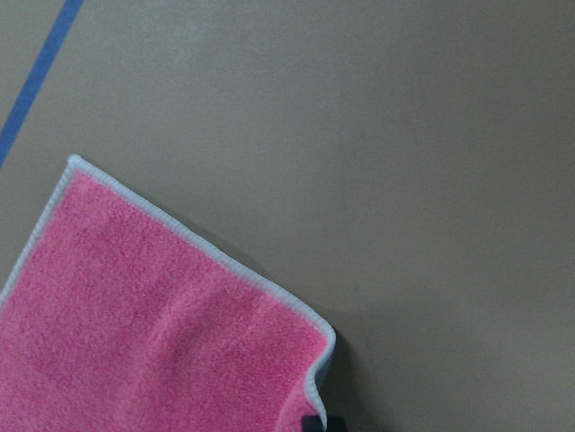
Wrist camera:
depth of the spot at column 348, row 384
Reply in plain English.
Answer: I'd say 20.8 cm.
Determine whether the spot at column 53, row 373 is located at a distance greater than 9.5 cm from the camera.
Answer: Yes.
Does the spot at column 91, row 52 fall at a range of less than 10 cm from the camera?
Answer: No.
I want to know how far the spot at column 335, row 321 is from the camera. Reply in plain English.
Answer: Approximately 20.8 cm.
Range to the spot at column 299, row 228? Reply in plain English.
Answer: Roughly 21.0 cm.
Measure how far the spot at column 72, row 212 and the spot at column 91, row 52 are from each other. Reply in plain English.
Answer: approx 8.9 cm
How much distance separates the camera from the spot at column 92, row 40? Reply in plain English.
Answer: Looks like 22.8 cm.
